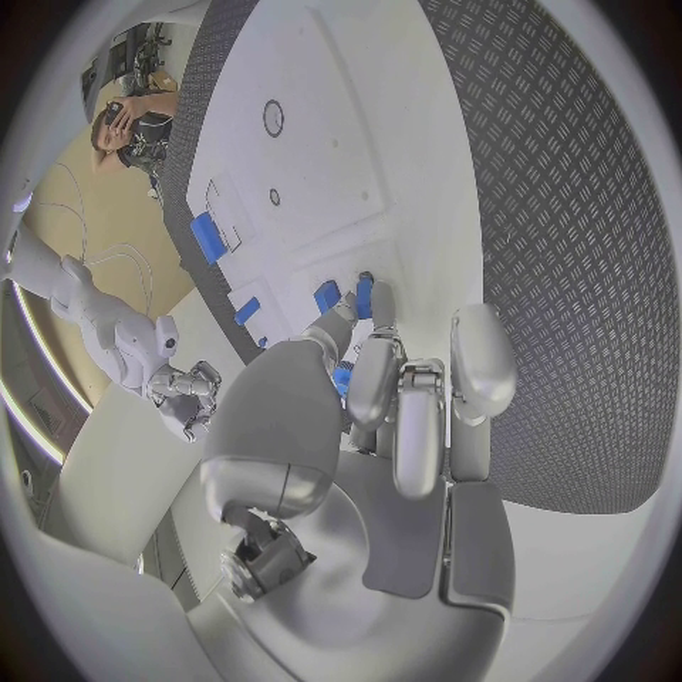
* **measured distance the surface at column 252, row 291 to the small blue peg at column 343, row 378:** 16.1 cm.
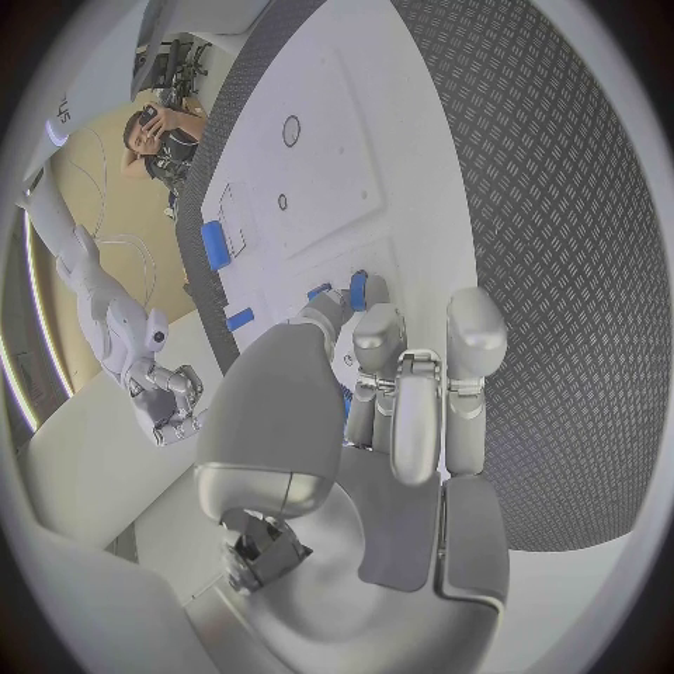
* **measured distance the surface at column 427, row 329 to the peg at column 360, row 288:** 5.6 cm.
